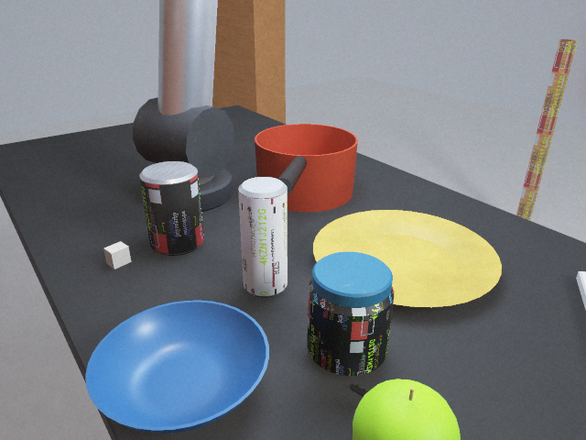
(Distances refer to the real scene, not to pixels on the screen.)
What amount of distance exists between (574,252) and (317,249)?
0.355 meters

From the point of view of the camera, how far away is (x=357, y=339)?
16.61 inches

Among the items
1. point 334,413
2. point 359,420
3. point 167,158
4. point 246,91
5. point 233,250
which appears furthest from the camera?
point 246,91

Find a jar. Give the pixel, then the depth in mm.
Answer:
(350, 313), 411 mm

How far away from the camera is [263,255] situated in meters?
0.526

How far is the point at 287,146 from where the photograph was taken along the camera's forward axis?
2.853 ft

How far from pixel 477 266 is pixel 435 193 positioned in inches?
9.71

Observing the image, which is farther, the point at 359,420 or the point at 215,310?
the point at 215,310

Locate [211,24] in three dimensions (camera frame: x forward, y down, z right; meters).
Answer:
(0.692, -0.285, -0.118)

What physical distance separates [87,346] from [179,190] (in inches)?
8.32

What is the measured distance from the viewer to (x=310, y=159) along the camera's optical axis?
71.4 cm

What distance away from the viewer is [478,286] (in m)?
0.553

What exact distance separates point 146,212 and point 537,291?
1.623ft

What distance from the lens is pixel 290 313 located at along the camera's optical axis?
531mm

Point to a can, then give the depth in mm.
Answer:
(172,207), 603 mm

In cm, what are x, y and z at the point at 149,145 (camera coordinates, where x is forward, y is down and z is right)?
(73.4, -11.5, -22.1)

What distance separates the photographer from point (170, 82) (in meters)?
0.698

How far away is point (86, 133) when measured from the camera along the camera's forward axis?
1.120 meters

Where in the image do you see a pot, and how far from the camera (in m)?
[320,172], 0.727 m

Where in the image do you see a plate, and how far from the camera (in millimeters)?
[417, 255], 635 millimeters

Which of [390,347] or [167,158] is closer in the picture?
[390,347]
